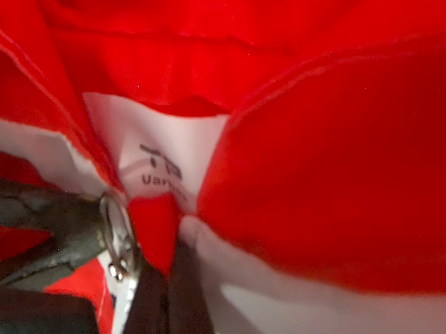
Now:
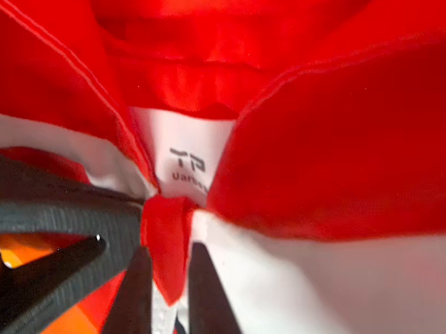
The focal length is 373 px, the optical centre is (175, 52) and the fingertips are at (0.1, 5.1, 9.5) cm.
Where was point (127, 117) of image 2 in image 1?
[77, 107]
